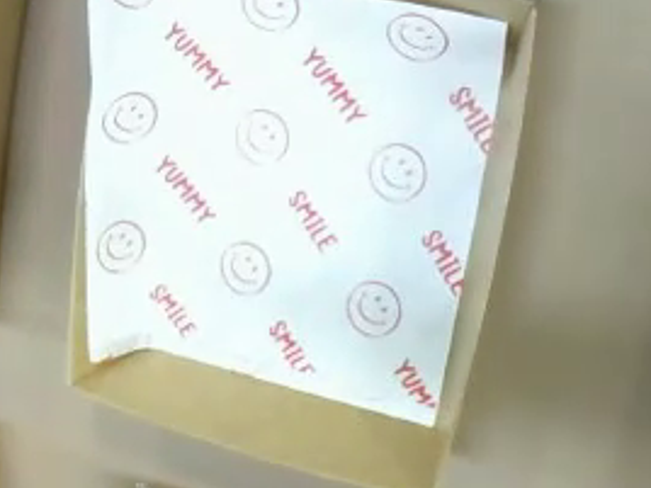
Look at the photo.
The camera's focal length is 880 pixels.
The scene depth at the point at 35,462 is 33.1 cm.
The z-distance from the camera to the point at 453,426 is 25.3 cm.
The scene depth at the point at 190,479 is 30.5 cm.
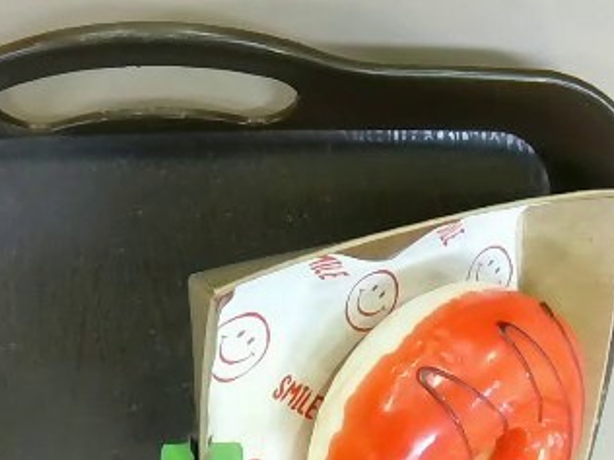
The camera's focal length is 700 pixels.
The scene depth at the point at 257,136 is 21.1 cm.
The z-distance from the camera to the point at 98,154 is 20.7 cm.
The scene depth at the point at 45,261 is 21.4 cm.
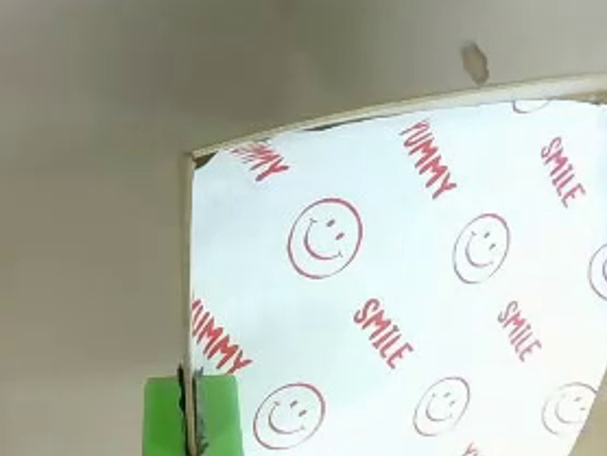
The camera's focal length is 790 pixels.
The scene depth at the point at 584,219 is 18.2 cm.
The z-distance from the camera to the point at 201,286 is 15.4 cm.
The scene depth at the point at 256,278 is 15.6 cm.
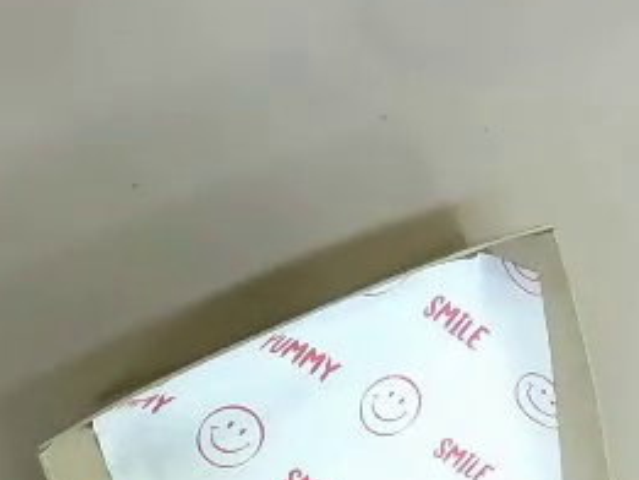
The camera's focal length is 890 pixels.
The scene depth at the point at 28,380 is 21.4 cm.
The z-distance from the camera to the point at 285,243 is 22.7 cm.
The scene depth at the point at 476,57 is 23.3 cm.
